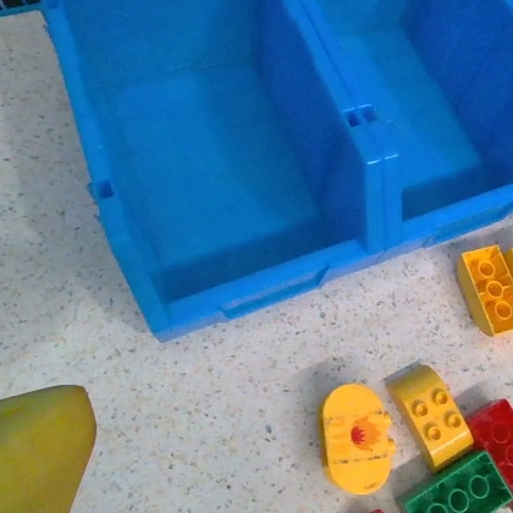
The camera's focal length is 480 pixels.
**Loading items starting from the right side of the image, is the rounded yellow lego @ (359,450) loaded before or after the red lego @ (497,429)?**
After.

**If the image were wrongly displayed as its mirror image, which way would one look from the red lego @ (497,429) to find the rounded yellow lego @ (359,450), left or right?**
Right.

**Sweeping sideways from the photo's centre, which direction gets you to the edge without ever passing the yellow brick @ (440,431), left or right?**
Left.

